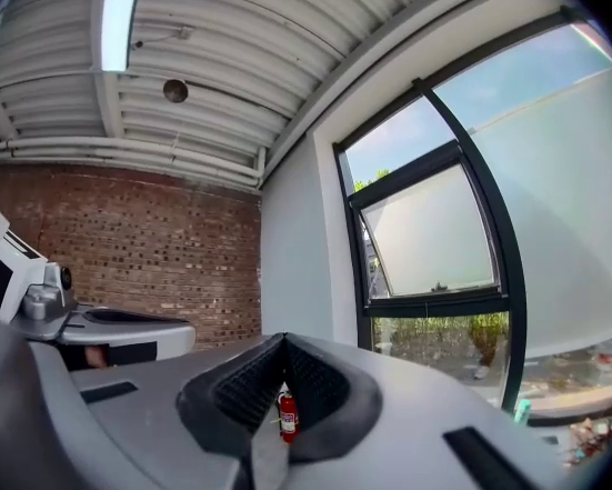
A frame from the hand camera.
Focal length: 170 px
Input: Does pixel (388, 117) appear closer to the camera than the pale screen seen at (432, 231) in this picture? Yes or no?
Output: No
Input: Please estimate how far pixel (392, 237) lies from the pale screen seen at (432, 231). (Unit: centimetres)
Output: Roughly 29.7 cm.
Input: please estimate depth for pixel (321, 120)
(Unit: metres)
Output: It's roughly 1.352 m from the lens.
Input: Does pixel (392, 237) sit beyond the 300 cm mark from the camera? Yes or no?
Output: No
